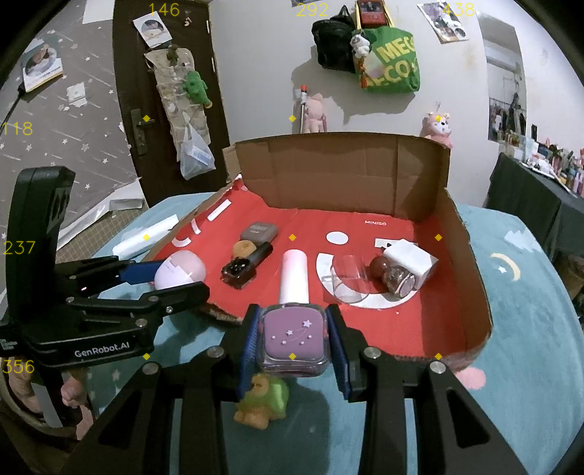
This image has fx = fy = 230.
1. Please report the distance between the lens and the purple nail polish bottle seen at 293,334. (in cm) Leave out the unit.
10.0
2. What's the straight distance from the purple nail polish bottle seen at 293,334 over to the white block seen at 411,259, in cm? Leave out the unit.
19.0
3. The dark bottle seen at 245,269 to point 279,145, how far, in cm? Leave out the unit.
22.0
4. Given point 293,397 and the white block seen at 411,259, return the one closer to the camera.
point 293,397
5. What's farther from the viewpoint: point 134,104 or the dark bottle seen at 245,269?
point 134,104
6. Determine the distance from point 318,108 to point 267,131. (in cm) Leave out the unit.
42.1
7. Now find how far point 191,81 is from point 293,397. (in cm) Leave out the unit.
148.7
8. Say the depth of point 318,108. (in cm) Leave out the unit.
108.0
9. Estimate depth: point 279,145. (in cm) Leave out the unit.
34.7
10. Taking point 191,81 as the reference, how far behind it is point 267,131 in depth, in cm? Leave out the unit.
43.2
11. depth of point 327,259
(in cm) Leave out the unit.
28.6
